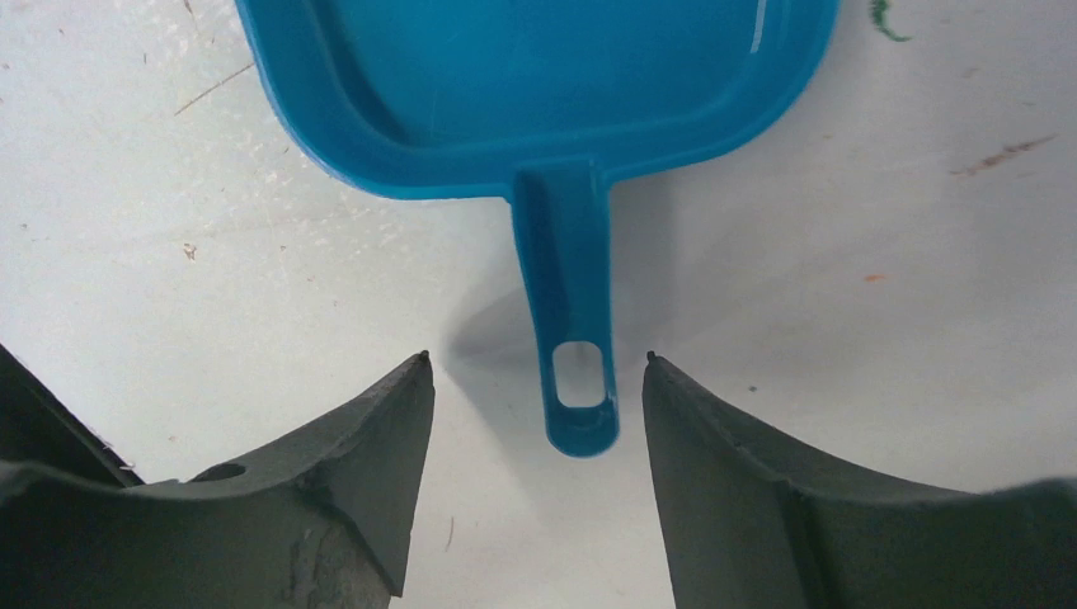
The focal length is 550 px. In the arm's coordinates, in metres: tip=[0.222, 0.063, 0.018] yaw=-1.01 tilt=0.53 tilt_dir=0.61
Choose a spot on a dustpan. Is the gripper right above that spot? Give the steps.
Dustpan: pixel (534, 76)
Where the gripper would land: (537, 366)
Error right in the picture ≈ -0.001 m
Error up in the picture ≈ 0.074 m
Picture right, in the arm's axes = (cos(yaw), sin(yaw)) = (cos(-1.01), sin(-1.01)) = (0.532, -0.847)
Picture up, in the arm's axes = (-sin(yaw), cos(yaw)) = (0.847, 0.532)
Move = error right × picture right + error up × picture up = -0.001 × (0.532, -0.847) + 0.074 × (0.847, 0.532) = (0.062, 0.040) m
Target = tip + move = (0.222, 0.063) + (0.062, 0.040) = (0.284, 0.103) m
Length of the move = √(0.062² + 0.040²) = 0.074 m
Lined up (within 0.02 m)? 0.074 ≥ 0.02, so no
